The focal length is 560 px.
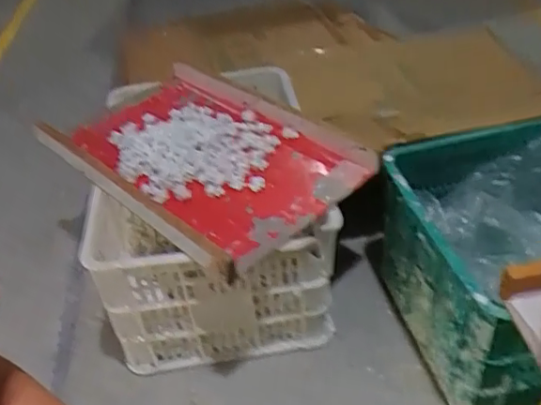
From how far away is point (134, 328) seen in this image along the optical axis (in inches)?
39.52

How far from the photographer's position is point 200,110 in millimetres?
1153

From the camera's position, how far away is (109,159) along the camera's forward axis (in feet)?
3.521

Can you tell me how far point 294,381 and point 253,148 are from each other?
430mm

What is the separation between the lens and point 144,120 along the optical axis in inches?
45.33

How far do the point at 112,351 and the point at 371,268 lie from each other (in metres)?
0.567

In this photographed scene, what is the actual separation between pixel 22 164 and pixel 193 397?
1.214 meters

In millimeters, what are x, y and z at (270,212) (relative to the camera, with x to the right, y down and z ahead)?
(-1, 16, 938)

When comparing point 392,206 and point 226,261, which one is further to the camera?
point 392,206

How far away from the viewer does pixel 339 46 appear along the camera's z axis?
1.746 metres

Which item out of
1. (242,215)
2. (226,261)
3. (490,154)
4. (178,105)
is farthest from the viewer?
(178,105)

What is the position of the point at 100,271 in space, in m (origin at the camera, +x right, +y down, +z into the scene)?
(-0.267, 0.109, 0.887)

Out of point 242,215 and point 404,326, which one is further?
point 404,326

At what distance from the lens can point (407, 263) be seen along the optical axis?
3.451 ft

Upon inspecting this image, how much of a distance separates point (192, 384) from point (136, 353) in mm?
119

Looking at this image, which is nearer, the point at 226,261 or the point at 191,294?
the point at 226,261

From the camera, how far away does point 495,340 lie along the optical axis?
2.613 feet

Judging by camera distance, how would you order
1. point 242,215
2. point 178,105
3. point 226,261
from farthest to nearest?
point 178,105 → point 242,215 → point 226,261

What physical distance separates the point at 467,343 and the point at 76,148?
750mm

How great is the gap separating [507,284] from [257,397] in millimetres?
556

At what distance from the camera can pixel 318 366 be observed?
3.440ft

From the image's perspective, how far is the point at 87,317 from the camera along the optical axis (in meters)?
1.197

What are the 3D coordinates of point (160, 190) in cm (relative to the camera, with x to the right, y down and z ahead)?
(-19.2, -2.0, 97.9)
